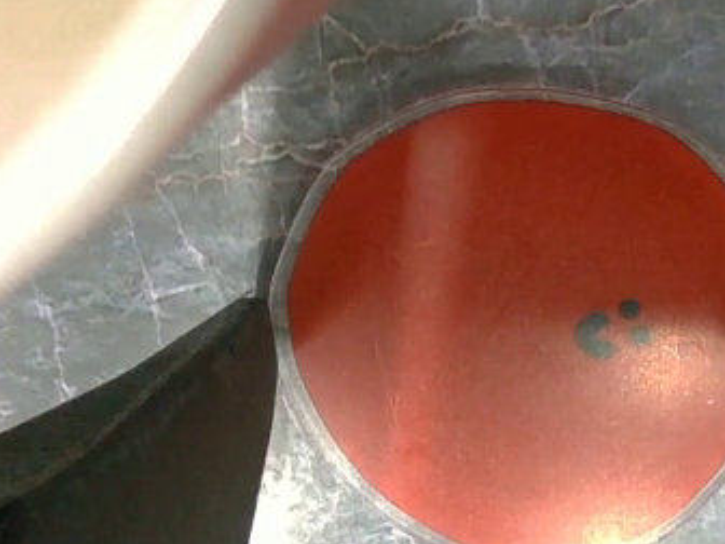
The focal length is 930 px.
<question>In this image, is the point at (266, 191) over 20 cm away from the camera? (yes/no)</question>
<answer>No</answer>
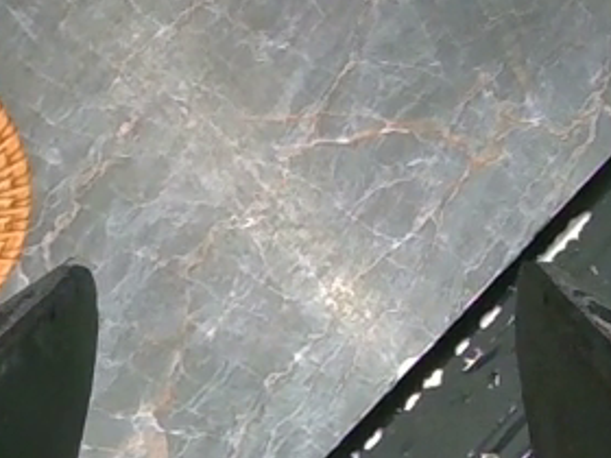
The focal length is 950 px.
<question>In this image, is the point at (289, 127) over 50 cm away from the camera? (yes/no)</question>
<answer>No</answer>
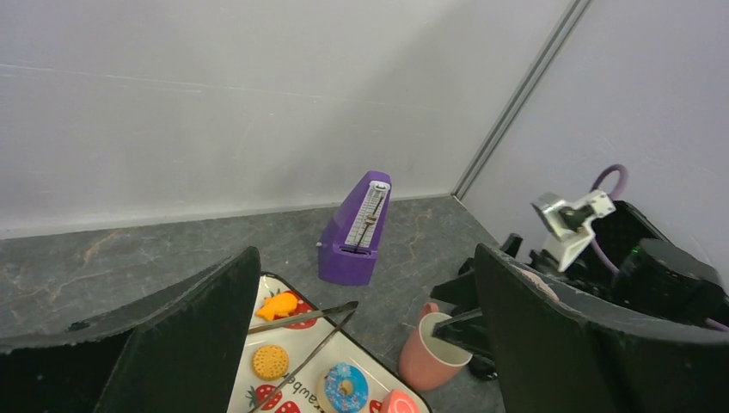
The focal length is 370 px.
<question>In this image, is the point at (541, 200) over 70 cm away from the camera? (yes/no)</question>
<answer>No</answer>
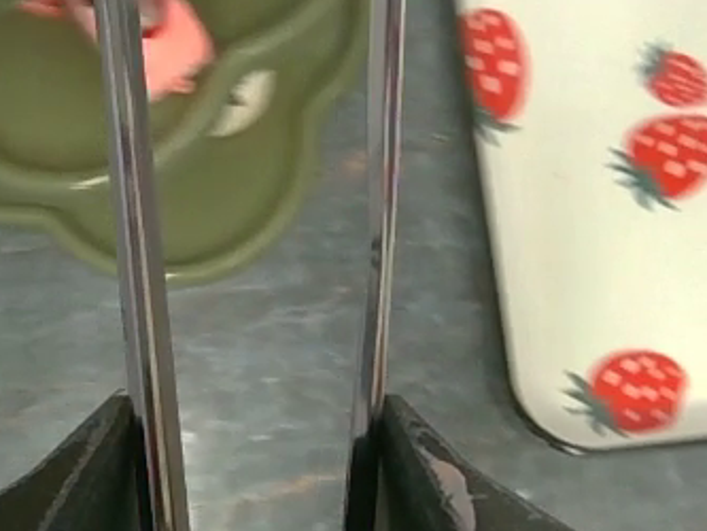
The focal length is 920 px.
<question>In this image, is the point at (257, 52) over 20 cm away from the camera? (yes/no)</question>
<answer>Yes</answer>
